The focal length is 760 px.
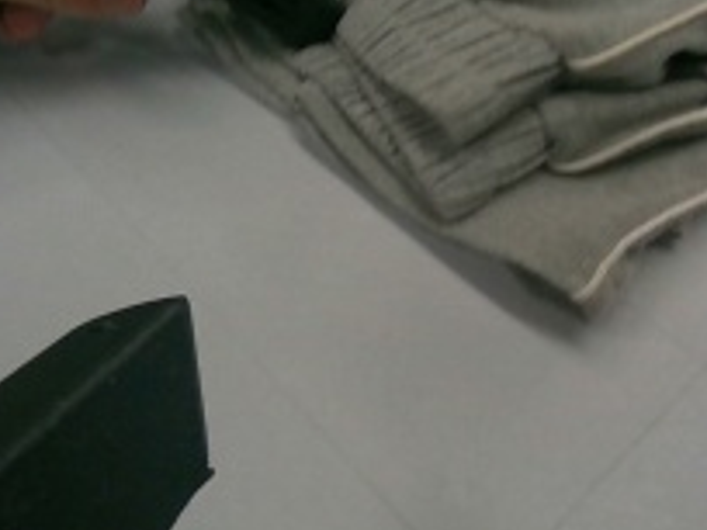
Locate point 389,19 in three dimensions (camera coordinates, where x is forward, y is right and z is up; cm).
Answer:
(25.2, 1.3, 8.1)

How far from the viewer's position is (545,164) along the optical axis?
0.23 metres

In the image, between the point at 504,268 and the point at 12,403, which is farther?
the point at 504,268

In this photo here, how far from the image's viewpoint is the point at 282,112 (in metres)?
0.29

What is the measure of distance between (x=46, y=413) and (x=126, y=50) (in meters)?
0.28

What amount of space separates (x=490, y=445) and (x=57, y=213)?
0.17 metres

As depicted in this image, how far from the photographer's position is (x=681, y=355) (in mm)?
209

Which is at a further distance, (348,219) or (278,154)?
(278,154)

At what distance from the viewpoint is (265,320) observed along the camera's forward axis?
0.793 feet

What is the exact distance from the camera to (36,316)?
0.844 feet

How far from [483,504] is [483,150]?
0.10m

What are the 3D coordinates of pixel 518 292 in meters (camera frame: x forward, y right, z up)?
(0.230, 0.051, -0.009)

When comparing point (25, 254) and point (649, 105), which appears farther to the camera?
point (25, 254)

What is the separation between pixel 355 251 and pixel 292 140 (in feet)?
0.18

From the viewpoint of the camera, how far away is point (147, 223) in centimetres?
27.2

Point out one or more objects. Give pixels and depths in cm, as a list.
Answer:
- garment [583, 53]: 21.5 cm

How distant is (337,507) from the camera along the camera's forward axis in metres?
0.20

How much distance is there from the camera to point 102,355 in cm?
8.0
